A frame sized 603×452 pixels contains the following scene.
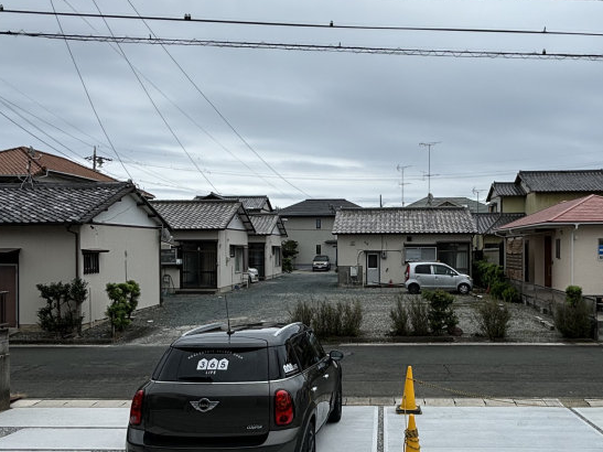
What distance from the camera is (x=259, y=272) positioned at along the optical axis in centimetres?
4527

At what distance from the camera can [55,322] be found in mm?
19950

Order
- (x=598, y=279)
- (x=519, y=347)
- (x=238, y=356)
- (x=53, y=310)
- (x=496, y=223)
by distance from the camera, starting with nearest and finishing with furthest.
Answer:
1. (x=238, y=356)
2. (x=519, y=347)
3. (x=53, y=310)
4. (x=598, y=279)
5. (x=496, y=223)

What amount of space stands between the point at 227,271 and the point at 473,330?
58.5 ft

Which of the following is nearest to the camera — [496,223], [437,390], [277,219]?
[437,390]

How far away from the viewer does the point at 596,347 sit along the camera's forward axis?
55.2 ft

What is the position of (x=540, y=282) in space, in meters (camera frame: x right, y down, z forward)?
(10.77, 2.59, 28.93)

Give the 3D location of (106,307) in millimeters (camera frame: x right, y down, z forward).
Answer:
(-6299, 2736, 22908)

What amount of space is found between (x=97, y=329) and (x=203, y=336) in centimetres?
1552

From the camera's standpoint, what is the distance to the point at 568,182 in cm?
3877

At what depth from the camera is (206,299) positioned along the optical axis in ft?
102

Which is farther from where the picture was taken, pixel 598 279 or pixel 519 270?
pixel 519 270

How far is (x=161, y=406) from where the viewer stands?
5.88 m

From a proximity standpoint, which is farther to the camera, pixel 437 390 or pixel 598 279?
pixel 598 279

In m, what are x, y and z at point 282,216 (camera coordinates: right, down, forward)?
(-1.37, -0.67, 59.00)

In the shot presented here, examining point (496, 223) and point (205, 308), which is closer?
point (205, 308)

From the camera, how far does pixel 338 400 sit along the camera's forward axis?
891 centimetres

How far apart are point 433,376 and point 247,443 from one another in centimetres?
809

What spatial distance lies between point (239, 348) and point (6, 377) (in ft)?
21.7

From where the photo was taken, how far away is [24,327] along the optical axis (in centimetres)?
2090

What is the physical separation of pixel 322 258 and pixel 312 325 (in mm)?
39618

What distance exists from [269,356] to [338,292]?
26408mm

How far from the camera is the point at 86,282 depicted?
2176cm
